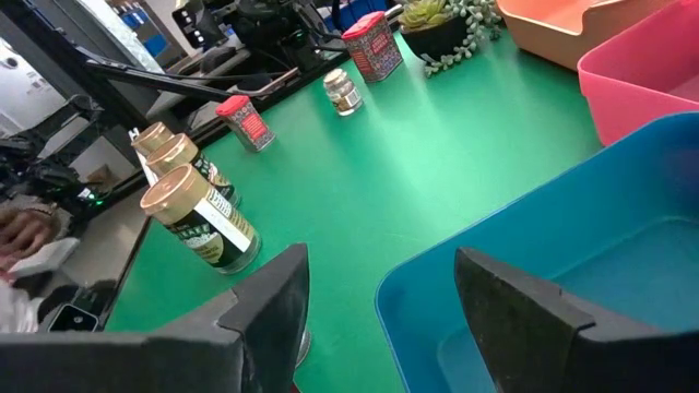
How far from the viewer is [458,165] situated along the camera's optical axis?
32.5 centimetres

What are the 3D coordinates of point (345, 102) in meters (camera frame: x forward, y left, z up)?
(0.499, 0.011, 0.135)

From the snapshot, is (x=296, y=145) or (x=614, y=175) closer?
(x=614, y=175)

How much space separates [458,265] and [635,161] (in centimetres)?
14.2

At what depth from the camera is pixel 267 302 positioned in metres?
0.068

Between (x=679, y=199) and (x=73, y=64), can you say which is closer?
(x=679, y=199)

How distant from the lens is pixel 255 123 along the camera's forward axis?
0.547m

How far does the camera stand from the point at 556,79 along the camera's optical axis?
345mm

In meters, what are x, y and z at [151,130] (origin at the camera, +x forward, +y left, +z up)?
(0.522, 0.300, 0.100)

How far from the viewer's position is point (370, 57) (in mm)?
517

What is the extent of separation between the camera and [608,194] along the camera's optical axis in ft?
0.621

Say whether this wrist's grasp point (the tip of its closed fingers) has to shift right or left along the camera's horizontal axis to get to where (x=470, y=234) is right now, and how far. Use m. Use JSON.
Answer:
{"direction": "right", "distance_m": 0.049}

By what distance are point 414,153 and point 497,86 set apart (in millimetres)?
119

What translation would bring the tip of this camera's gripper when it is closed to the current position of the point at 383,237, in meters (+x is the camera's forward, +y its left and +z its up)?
(0.197, -0.016, -0.016)

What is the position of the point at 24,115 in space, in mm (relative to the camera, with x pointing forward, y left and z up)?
(1961, 1841, 463)

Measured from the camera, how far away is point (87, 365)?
3.4cm

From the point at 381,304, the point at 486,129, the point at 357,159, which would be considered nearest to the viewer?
the point at 381,304

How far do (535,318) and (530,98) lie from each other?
0.330m

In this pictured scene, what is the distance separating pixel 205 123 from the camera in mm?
754

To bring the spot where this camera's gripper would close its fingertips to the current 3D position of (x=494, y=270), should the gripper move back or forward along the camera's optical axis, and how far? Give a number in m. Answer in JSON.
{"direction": "back", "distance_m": 0.024}

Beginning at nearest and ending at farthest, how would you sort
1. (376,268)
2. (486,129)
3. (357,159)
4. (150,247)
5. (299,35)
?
1. (376,268)
2. (486,129)
3. (357,159)
4. (150,247)
5. (299,35)

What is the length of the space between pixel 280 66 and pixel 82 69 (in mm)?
345

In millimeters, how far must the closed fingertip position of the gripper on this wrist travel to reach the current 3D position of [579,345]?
59

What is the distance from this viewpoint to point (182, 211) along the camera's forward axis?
316 millimetres

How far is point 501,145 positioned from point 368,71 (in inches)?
11.28

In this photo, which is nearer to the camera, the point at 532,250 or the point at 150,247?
the point at 532,250

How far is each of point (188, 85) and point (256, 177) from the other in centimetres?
28.1
